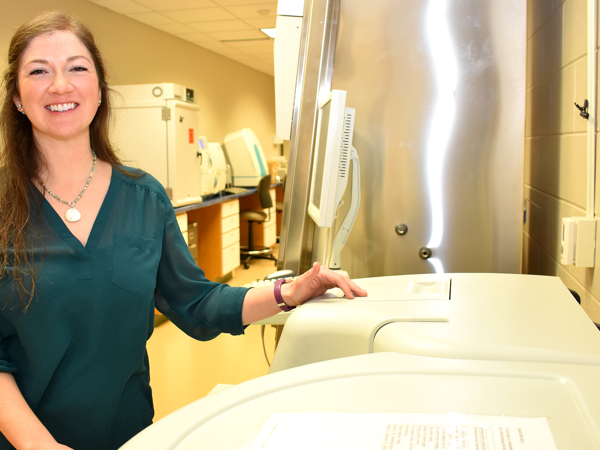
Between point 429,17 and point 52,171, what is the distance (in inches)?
50.2

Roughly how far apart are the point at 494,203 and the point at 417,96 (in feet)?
1.49

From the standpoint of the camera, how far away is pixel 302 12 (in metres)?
1.82

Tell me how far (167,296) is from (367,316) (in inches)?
20.8

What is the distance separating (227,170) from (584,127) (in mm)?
4507

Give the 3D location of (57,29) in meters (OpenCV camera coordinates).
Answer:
(-0.50, -0.41, 1.01)

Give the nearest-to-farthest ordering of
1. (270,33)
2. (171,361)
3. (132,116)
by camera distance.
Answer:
(171,361)
(132,116)
(270,33)

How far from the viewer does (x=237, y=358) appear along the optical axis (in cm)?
309

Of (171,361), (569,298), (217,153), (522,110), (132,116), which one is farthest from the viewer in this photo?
(217,153)

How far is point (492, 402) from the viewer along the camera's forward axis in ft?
1.76

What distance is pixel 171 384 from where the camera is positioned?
2725mm

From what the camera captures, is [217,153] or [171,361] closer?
[171,361]

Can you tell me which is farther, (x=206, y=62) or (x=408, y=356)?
(x=206, y=62)

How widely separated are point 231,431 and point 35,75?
32.9 inches

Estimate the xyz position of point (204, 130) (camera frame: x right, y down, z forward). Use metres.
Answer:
(-1.32, -1.31, 6.76)

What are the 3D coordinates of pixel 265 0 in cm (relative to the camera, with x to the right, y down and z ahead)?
(-32, -208, 451)

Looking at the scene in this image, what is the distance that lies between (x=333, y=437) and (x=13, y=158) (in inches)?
34.5

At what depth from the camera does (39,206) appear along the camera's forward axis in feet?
3.22

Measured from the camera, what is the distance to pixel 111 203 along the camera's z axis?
1.05 metres

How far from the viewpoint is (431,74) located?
1651mm

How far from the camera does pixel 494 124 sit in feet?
5.25

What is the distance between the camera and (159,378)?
110 inches
